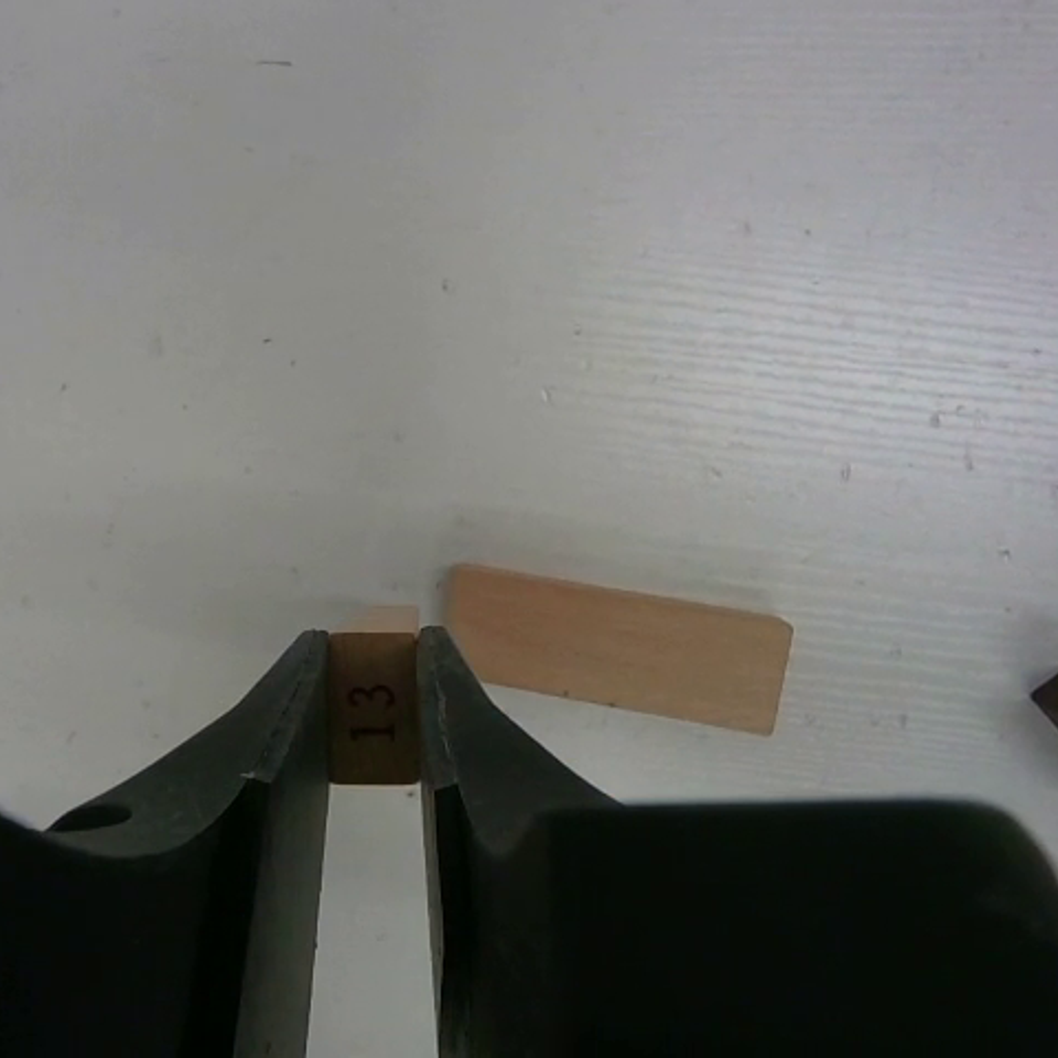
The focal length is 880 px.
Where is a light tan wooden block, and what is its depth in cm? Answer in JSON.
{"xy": [635, 651], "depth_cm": 23.0}
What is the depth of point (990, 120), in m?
0.218
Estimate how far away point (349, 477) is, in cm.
25.4
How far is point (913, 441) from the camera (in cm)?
22.7
